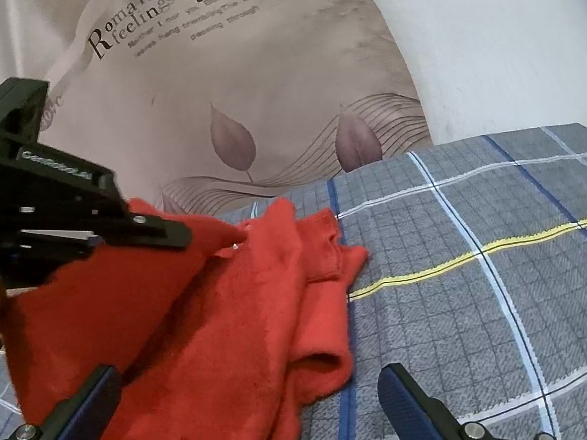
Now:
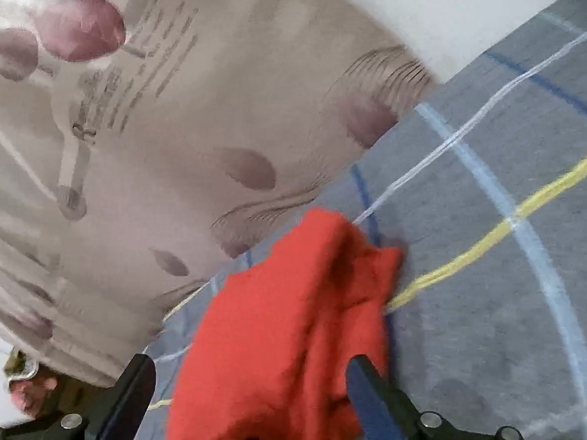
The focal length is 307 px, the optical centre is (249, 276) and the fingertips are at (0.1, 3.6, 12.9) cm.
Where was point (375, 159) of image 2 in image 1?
[356, 179]
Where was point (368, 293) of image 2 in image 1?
[331, 280]
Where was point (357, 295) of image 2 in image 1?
[320, 279]
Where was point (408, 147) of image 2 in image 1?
[391, 178]
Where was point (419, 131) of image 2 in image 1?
[406, 170]
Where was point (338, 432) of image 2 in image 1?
[293, 400]
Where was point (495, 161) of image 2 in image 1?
[468, 212]
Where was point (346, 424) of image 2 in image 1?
[300, 391]
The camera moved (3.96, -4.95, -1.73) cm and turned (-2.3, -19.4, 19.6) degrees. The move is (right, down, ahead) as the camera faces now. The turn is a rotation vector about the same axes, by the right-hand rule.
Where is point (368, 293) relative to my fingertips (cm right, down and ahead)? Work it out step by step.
Match in image 1: (331, 280)
Lens distortion: small
With the camera's turn undone = (331, 280) rotated by (2.3, 19.4, -19.6) degrees = (450, 215)
Parallax in x = 450 − 368 = 82 px
Pixels from centre = 450 − 249 = 201 px
Depth = (focal length × move right − pixels from centre × move ahead) / parallax = (307 × 3.96 − 201 × (-1.73)) / 82 = (1215.72 − (-347.73)) / 82 = 1563.45 / 82 = 19.1 cm
Right of the camera ≈ 7.8 cm
Down from the camera ≈ 1.1 cm
From the fingertips = (right, down, depth) − fingertips = (7.8, 1.1, 19.1) − (0.1, 3.6, 12.9) = (7.7, -2.5, 6.2) cm
Would the fingertips close on that exact spot? no
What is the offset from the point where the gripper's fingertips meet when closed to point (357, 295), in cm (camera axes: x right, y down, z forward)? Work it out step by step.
Match in image 1: (320, 279)
Lens distortion: small
With the camera's turn undone = (320, 279) rotated by (2.3, 19.4, -19.6) degrees = (436, 219)
Parallax in x = 436 − 357 = 79 px
Pixels from centre = 436 − 249 = 187 px
Depth = (focal length × move right − pixels from centre × move ahead) / parallax = (307 × 3.96 − 187 × (-1.73)) / 79 = (1215.72 − (-323.51)) / 79 = 1539.23 / 79 = 19.5 cm
Right of the camera ≈ 7.1 cm
Down from the camera ≈ 1.2 cm
From the fingertips = (right, down, depth) − fingertips = (7.1, 1.2, 19.5) − (0.1, 3.6, 12.9) = (7.0, -2.4, 6.6) cm
Would the fingertips close on that exact spot? no
